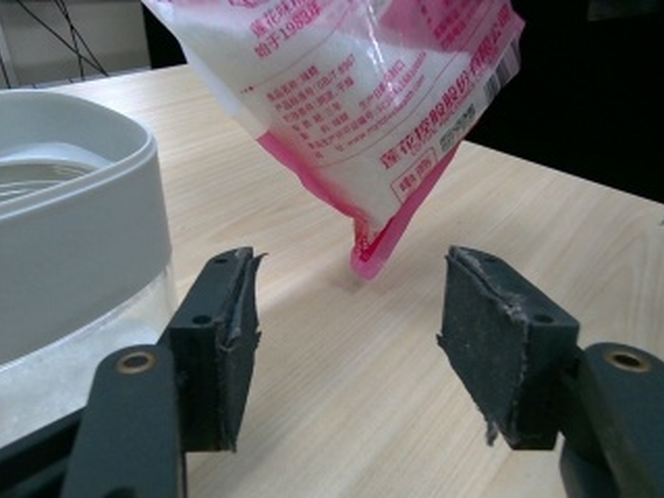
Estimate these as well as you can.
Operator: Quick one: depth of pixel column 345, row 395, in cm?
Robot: In camera coordinates, pixel column 345, row 395 has a depth of 17.5 cm.
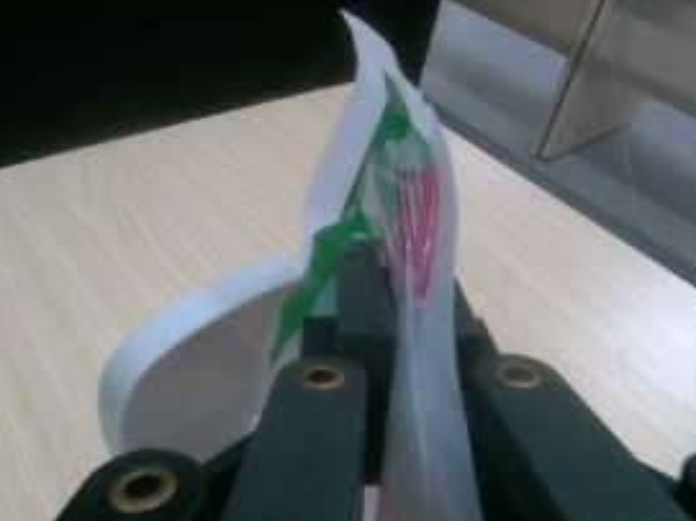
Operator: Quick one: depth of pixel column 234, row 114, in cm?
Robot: In camera coordinates, pixel column 234, row 114 has a depth of 53.9 cm.
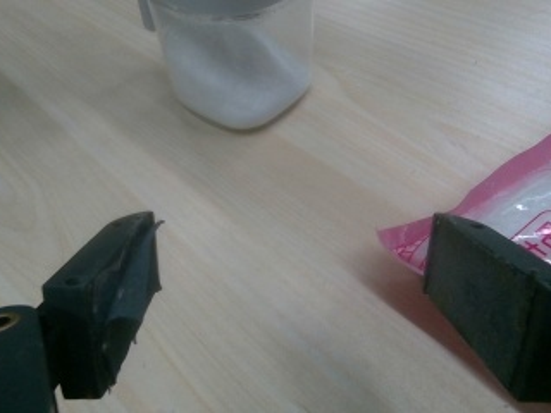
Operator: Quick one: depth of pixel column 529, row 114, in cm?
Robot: In camera coordinates, pixel column 529, row 114 has a depth of 21.7 cm.
